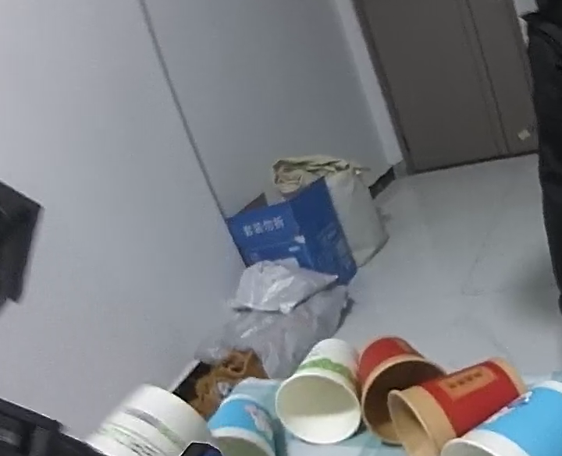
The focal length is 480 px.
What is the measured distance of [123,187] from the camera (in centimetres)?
137.9

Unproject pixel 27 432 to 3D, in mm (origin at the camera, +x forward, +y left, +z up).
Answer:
(158, 105, -70)

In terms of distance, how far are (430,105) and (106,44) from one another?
1.82 meters

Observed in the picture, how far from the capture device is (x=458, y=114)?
8.186 ft

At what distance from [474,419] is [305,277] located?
1.23 metres

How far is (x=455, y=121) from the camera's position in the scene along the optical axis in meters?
2.52

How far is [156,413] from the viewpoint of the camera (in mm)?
222

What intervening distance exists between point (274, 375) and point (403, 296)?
0.49m

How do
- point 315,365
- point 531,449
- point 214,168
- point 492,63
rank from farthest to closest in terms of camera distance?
point 492,63 > point 214,168 > point 315,365 > point 531,449

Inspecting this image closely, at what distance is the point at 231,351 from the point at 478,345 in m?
0.70

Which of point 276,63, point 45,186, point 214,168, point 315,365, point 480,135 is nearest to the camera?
point 315,365

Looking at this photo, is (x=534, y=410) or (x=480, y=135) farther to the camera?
(x=480, y=135)

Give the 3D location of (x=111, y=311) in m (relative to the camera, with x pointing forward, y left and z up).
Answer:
(1.277, 0.483, -0.207)

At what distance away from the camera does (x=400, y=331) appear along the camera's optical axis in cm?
127.5

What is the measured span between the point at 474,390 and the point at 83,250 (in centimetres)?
117.6

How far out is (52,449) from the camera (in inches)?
6.23

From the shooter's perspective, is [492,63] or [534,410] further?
[492,63]

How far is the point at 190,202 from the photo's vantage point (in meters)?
1.57

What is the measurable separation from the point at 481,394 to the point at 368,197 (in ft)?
5.13

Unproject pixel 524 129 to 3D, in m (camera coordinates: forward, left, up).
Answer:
(2.318, -1.262, 0.569)

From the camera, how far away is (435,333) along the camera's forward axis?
1.19 m

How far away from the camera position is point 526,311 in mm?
1106

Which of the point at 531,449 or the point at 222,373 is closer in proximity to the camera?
the point at 531,449
